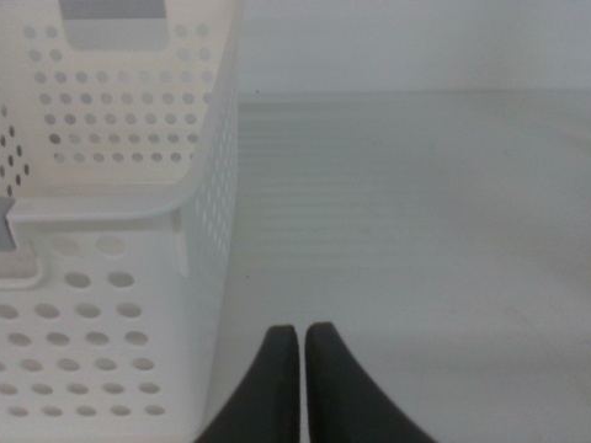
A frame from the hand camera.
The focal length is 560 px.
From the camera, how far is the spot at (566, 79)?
0.621 metres from the camera.
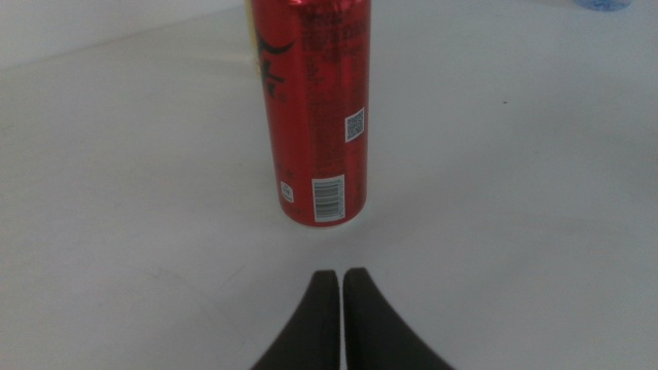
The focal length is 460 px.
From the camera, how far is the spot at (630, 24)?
0.498 metres from the camera.
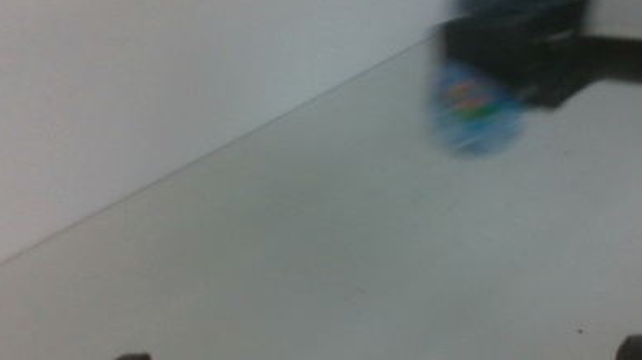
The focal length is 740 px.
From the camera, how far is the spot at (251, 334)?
0.538 metres from the camera.
